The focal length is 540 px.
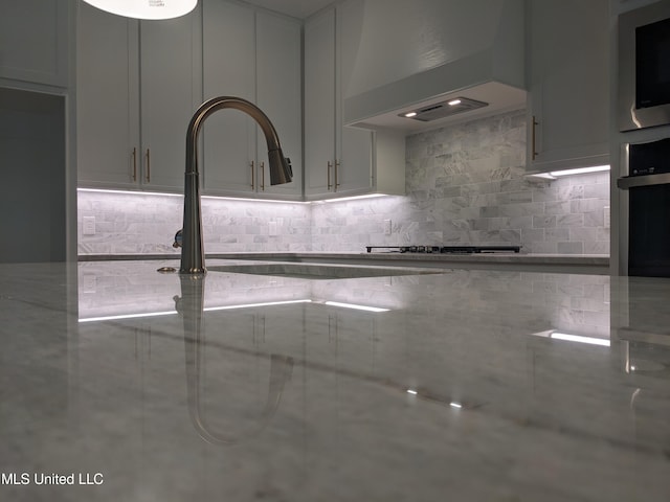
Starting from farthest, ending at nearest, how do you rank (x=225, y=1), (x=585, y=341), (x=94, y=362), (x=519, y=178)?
(x=225, y=1) → (x=519, y=178) → (x=585, y=341) → (x=94, y=362)

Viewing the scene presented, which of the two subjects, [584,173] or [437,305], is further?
[584,173]

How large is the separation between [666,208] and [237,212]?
3208 mm

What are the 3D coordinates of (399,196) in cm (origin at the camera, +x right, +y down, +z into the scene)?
(49, -42, 413)

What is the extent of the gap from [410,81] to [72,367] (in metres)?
3.11

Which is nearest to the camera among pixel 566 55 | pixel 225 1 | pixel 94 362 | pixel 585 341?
pixel 94 362

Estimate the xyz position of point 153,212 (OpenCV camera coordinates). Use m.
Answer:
(-1.38, -0.29, 4.13)

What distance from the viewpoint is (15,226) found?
329cm

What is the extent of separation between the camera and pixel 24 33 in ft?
9.84

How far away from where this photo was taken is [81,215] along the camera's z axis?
3.84 metres

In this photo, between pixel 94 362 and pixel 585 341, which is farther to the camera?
pixel 585 341

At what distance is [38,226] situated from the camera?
3.34 m

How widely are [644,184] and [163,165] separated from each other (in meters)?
3.02

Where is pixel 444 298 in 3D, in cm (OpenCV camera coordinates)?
(12, 5, 60)

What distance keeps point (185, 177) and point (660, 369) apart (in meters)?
1.19

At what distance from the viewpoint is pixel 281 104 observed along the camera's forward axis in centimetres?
454

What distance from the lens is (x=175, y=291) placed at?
2.32 feet

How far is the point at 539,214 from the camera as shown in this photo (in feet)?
10.8

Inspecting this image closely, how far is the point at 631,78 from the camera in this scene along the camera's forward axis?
233cm

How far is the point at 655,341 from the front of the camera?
332 mm

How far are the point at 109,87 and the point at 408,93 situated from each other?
2.03 m

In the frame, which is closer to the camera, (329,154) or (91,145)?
(91,145)

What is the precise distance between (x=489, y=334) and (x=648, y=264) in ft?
7.43
